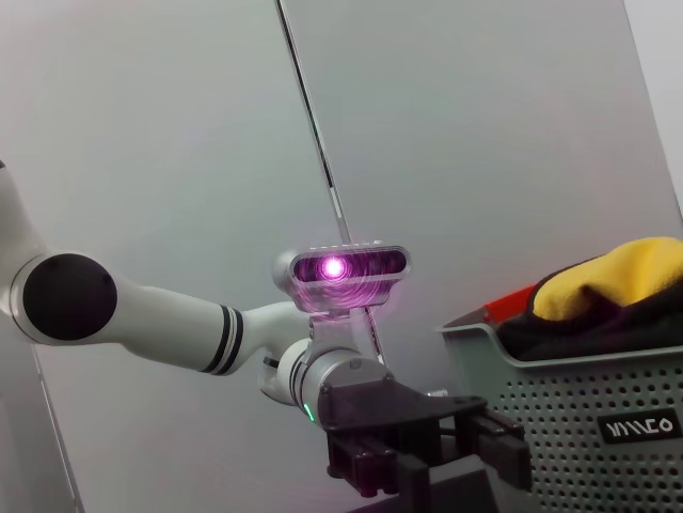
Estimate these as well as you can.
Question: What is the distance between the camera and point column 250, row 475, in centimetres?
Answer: 71.9cm.

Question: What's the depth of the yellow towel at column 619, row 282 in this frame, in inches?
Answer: 19.7in.

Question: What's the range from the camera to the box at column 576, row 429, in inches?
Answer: 19.4in.

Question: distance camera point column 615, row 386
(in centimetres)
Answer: 46.5cm.

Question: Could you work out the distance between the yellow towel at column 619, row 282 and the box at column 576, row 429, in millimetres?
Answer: 116mm.

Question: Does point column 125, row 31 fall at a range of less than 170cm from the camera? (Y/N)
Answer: Y.

